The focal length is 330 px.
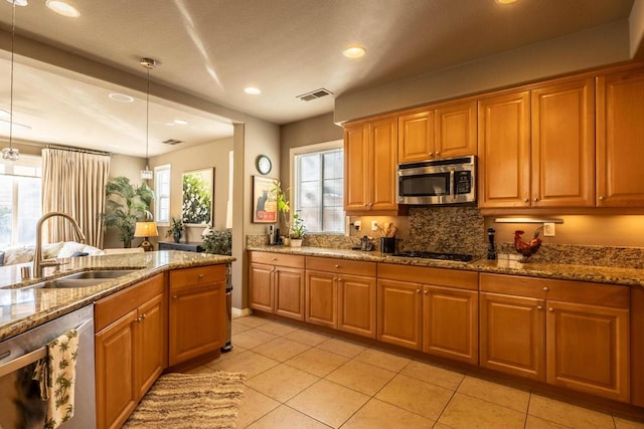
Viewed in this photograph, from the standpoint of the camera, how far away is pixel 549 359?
225 centimetres

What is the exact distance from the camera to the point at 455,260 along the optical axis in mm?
2725

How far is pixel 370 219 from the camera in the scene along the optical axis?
3.79m

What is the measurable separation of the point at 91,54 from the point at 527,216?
3.93 m

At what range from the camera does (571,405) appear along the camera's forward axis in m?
2.20

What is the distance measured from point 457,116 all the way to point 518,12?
0.90 m

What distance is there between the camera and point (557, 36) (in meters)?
2.42

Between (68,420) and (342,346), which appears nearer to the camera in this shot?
(68,420)

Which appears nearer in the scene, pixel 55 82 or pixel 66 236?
pixel 55 82

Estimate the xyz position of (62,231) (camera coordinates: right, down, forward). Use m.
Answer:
(-4.93, 0.33, 6.20)

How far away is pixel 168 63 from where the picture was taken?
2859 millimetres

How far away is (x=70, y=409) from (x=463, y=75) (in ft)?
11.1

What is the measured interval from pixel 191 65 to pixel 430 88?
2.18 m

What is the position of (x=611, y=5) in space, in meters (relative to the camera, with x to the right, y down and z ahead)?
(1.83, -1.32, 2.06)

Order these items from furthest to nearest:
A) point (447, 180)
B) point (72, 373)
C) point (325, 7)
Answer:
1. point (447, 180)
2. point (325, 7)
3. point (72, 373)

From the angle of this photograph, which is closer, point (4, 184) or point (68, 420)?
point (68, 420)

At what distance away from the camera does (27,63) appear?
2.51 metres

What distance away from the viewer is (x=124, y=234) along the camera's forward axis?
679 cm

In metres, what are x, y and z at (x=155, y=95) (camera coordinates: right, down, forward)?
(-1.66, -1.18, 3.24)

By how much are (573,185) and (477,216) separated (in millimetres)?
805

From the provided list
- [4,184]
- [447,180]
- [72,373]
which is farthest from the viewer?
[4,184]

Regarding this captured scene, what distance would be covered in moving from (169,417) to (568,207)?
10.2ft

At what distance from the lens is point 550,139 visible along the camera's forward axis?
8.18 ft
